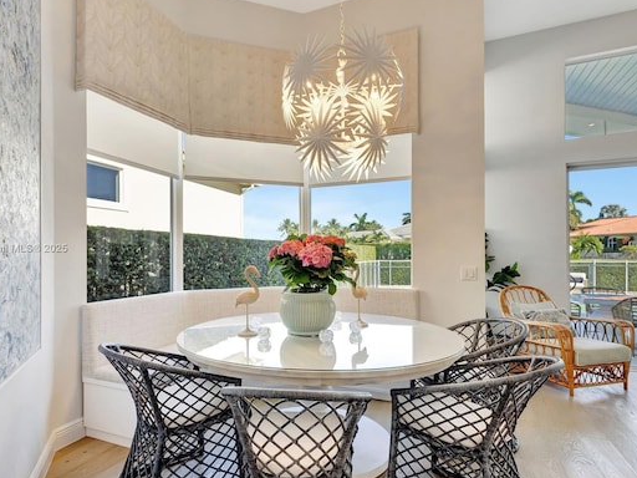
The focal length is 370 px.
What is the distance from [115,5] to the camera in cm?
258

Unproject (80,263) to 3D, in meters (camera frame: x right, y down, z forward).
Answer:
(-1.56, 0.16, 2.35)

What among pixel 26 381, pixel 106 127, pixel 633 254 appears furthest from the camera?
pixel 633 254

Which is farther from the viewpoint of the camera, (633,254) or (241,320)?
(633,254)

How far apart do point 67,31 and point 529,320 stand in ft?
14.4

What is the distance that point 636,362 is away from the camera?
4014 mm

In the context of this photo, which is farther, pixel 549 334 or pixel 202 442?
pixel 549 334

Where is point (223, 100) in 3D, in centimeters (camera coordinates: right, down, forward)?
(-87, -126, 336)

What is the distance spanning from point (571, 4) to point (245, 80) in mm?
3585

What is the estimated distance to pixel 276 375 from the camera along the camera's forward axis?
53.2 inches

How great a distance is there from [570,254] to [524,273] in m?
0.52

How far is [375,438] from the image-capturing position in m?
2.19

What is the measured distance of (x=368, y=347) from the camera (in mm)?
1666

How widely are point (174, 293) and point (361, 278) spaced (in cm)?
168

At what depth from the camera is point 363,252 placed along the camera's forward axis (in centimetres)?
353

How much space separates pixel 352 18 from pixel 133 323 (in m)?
3.27

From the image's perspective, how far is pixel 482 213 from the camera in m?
3.05

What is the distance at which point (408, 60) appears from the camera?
326cm

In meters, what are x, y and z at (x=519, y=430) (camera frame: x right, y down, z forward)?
(1.39, 1.33, 2.56)

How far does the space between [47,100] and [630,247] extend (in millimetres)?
5463

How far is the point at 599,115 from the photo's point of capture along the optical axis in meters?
4.34

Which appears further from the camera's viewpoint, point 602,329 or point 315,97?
point 602,329

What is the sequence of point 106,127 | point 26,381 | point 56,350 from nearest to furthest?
point 26,381, point 56,350, point 106,127
